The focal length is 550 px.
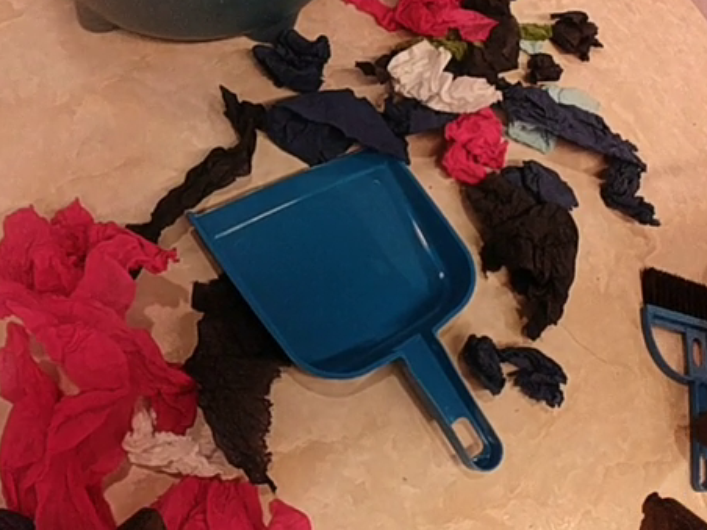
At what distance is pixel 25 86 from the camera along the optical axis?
28.3 centimetres

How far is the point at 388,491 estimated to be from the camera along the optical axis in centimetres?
25.2

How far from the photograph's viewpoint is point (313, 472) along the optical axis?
24.8cm

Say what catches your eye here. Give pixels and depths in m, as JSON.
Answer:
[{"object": "blue dustpan", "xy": [337, 268], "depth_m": 0.290}, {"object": "blue brush", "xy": [693, 346], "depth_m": 0.340}, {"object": "scraps", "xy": [71, 361], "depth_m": 0.189}]

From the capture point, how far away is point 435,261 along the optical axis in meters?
0.31

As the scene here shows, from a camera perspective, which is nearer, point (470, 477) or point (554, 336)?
point (470, 477)

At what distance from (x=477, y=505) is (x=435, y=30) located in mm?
292

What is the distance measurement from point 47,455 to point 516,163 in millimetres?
320

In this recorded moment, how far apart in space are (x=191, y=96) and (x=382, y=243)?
5.66 inches

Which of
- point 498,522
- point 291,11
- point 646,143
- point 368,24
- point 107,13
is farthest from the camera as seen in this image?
point 646,143

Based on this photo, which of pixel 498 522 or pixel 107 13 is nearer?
pixel 498 522

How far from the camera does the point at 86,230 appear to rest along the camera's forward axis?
24.0 cm

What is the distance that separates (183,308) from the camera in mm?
262

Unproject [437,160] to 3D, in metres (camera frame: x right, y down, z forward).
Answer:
(0.052, -0.066, 0.339)

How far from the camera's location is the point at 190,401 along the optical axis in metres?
0.24

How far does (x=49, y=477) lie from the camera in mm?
176

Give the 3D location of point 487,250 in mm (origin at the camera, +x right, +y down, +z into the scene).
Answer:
(77, -8, 314)

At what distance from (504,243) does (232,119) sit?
0.560 feet
